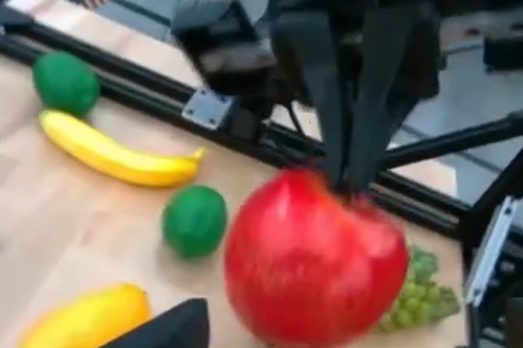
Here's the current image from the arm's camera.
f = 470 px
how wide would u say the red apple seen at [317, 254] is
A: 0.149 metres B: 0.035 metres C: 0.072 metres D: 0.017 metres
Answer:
C
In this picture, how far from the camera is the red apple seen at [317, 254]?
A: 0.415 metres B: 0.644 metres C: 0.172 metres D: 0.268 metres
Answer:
C
